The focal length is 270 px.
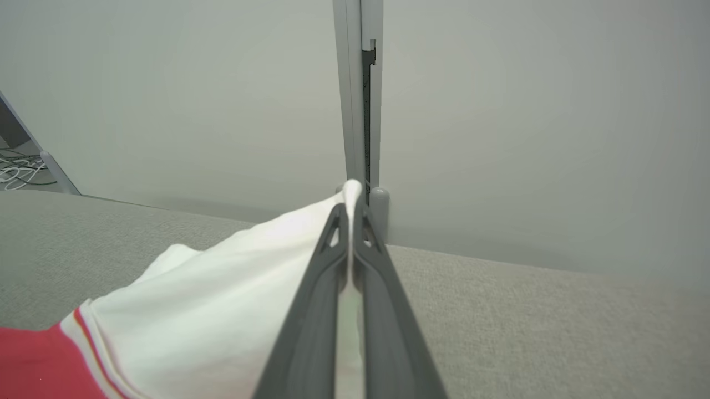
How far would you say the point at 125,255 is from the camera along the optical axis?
0.28 meters

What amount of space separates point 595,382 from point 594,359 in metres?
0.02

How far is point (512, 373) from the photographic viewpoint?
0.574ft

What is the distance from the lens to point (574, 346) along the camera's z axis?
0.620 ft

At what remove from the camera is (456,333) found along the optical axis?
0.20 metres

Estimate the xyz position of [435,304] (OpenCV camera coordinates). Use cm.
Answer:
(6.7, 8.9, 22.4)

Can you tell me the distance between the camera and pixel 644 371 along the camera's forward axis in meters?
0.17

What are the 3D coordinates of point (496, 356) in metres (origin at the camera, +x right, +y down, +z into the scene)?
(0.099, 0.111, 0.185)

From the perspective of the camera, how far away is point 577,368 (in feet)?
0.58

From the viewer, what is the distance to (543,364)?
0.18 m

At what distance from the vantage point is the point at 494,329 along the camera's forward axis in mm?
202

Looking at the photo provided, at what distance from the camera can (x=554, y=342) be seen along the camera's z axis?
0.19 metres

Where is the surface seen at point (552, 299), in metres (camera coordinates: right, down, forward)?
(0.168, 0.087, 0.225)
